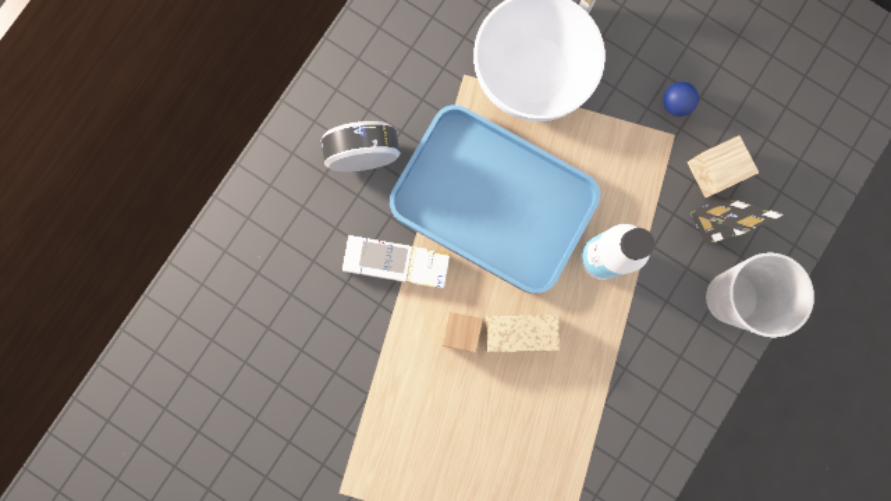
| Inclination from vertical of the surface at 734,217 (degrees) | 21 |
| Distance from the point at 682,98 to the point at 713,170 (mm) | 91 |
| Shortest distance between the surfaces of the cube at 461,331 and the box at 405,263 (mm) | 27 |
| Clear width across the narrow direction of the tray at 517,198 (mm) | 142 |
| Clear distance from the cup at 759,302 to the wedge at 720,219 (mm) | 26 |
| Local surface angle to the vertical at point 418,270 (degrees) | 90 |
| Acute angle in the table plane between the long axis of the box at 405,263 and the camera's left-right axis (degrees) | 10 |
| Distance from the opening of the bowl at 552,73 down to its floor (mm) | 46 |
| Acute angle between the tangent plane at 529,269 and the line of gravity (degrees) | 90 |
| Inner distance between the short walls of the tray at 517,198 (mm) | 204 |
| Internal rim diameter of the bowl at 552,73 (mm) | 141 |
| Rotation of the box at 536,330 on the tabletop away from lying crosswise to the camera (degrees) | 1 |
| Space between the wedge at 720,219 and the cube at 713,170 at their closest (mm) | 8 |
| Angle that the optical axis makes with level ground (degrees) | 84 |
